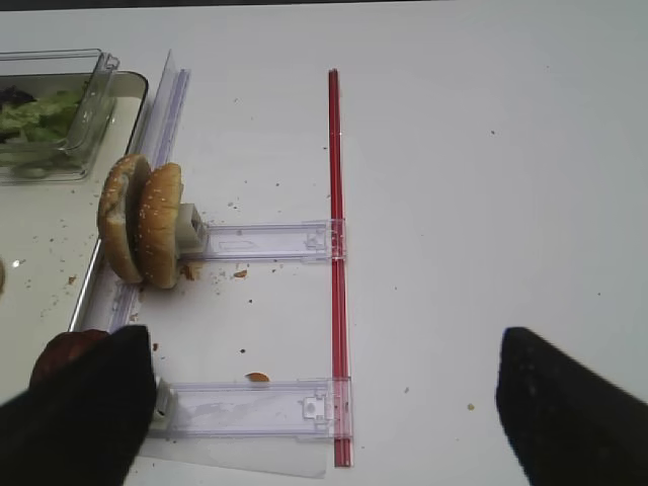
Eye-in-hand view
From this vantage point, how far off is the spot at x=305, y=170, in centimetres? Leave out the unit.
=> 45.6
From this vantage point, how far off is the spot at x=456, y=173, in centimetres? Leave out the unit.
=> 44.9
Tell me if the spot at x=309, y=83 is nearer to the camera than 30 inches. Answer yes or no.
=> Yes.
